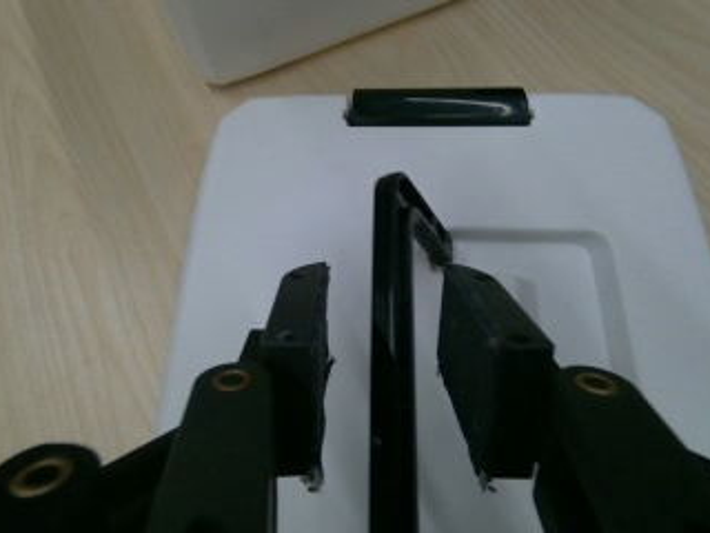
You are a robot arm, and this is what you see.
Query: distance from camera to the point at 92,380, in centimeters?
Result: 17.3
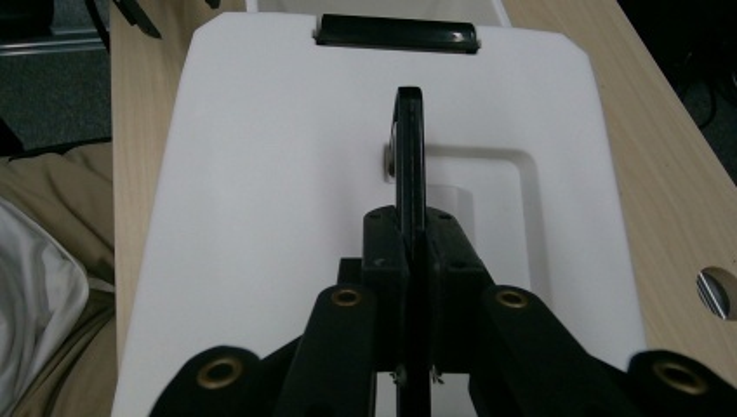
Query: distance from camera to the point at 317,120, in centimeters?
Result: 16.3
